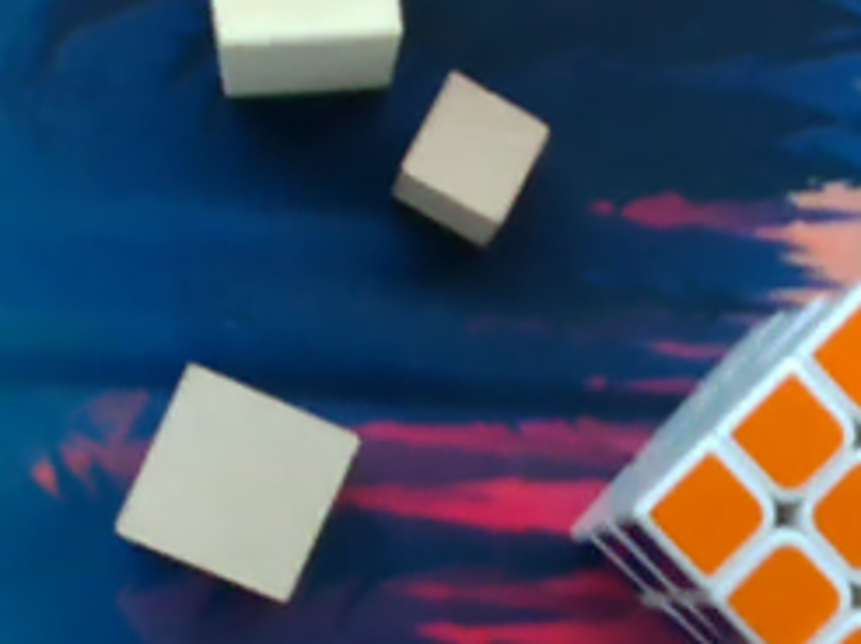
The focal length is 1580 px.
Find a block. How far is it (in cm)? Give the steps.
Location: (243, 474)
Edges: (152, 448), (322, 522)
Span in the image = sqrt((322 - 152)^2 + (522 - 448)^2) = 185 px
Physical span ≈ 3.0 cm
Depth = focal length * physical span / span in the image = 1580 * 3.0 / 185 = 25.6 cm
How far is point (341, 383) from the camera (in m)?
0.292
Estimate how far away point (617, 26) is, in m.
0.303
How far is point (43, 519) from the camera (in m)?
0.282
